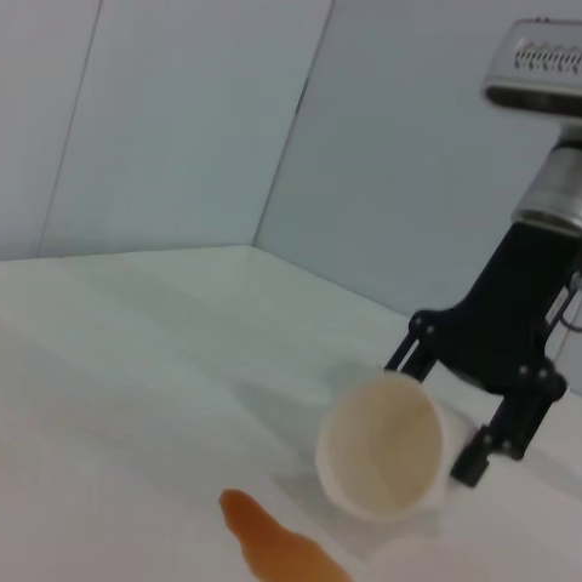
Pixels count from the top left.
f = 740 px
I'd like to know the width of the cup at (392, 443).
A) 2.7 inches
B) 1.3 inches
A)
